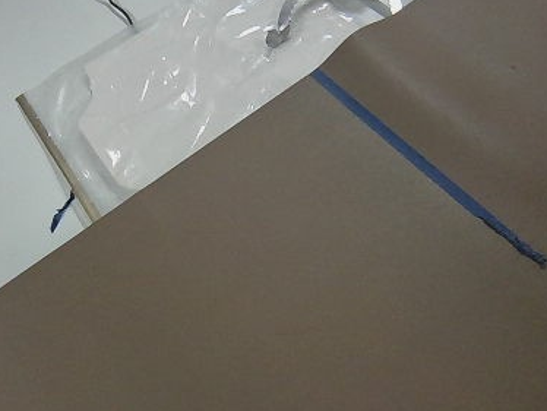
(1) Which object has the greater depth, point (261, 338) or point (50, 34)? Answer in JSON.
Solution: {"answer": "point (50, 34)"}
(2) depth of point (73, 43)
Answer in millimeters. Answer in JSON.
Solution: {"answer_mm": 825}
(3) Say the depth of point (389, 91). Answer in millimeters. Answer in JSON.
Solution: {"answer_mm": 590}
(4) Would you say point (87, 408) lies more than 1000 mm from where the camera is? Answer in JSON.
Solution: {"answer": false}
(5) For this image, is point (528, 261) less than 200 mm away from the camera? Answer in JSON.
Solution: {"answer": false}
